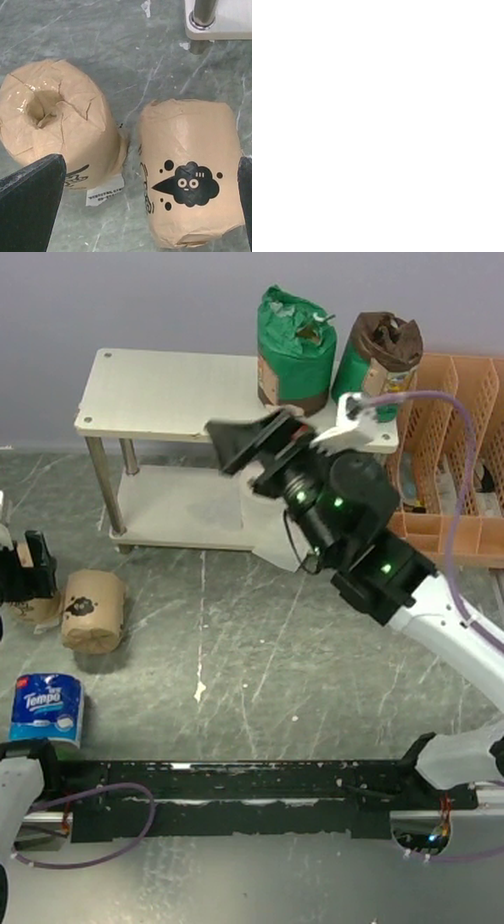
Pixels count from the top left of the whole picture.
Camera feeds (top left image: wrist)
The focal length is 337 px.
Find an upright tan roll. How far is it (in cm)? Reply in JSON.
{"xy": [54, 122], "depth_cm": 29.7}
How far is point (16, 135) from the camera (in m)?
0.295
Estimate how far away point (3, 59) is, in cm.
43.7
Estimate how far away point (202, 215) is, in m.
0.290
